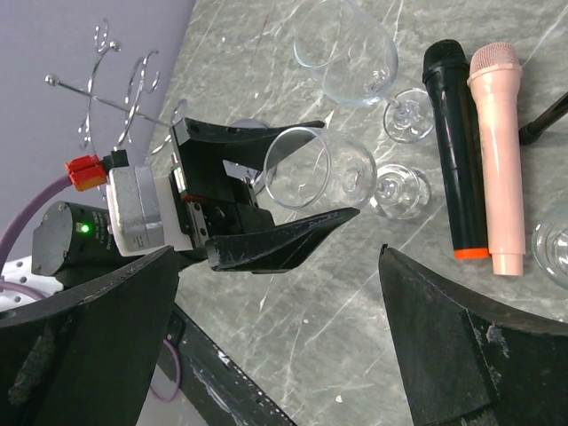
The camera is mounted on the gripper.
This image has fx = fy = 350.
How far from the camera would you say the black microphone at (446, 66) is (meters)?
0.373
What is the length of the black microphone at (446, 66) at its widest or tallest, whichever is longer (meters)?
0.239
